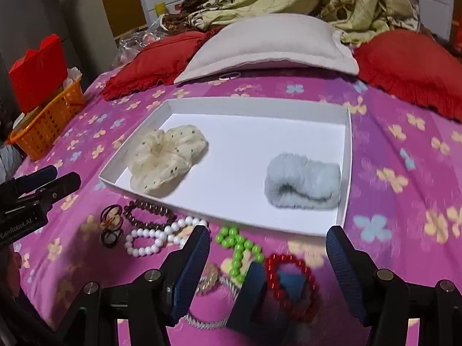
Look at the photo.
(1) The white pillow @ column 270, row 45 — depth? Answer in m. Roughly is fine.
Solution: About 0.43m from the camera.
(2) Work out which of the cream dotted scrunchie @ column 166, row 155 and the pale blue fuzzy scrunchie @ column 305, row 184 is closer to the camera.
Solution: The pale blue fuzzy scrunchie, it seems.
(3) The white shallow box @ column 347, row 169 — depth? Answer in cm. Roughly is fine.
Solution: 24cm or so.
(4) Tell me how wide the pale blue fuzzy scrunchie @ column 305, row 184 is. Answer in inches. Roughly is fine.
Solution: 3in wide.
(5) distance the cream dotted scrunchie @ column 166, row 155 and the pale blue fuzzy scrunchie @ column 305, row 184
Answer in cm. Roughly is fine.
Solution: Somewhere around 19cm.
